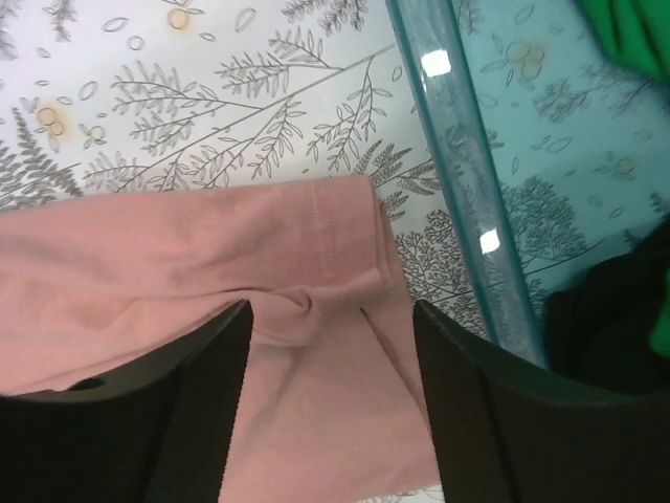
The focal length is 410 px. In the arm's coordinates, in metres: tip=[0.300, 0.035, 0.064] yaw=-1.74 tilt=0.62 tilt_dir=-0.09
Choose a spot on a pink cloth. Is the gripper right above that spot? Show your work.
Pink cloth: pixel (108, 277)
Where the gripper would land: (338, 272)
Gap right in the picture ≈ -0.108 m
Gap up in the picture ≈ -0.002 m
Picture right, in the arm's axes = (cos(yaw), sin(yaw)) = (cos(-1.74), sin(-1.74)) = (-0.168, -0.986)
Picture up, in the arm's axes = (-sin(yaw), cos(yaw)) = (0.986, -0.168)
Move = gap right · picture right + gap up · picture up = -0.108 · (-0.168, -0.986) + (-0.002) · (0.986, -0.168) = (0.016, 0.107) m
Target = tip + move = (0.300, 0.035) + (0.016, 0.107) = (0.316, 0.142) m
Distance to move = √(0.016² + 0.107²) = 0.108 m
Lined up (within 0.02 m)? 0.108 ≥ 0.02, so no
